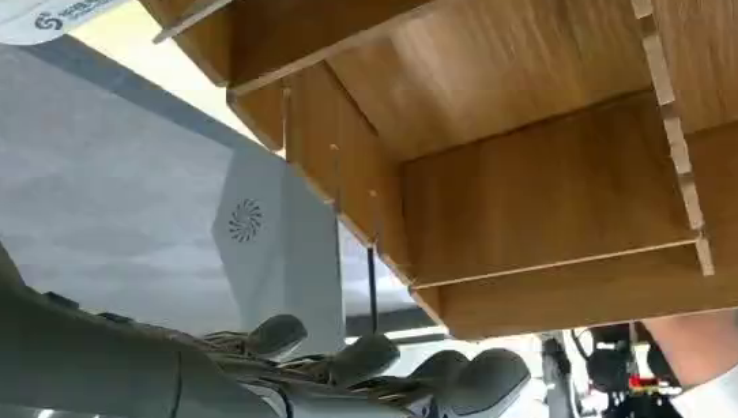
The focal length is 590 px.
Quick check: how far is the surface at (443, 262) from the tray at (597, 72) in cm? Answer in a sentence.

The distance of the surface at (443, 262) from the tray at (597, 72) is about 8.3 centimetres.

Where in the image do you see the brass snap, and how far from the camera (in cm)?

No brass snap in view, so I can't say.

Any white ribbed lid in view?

Nope.

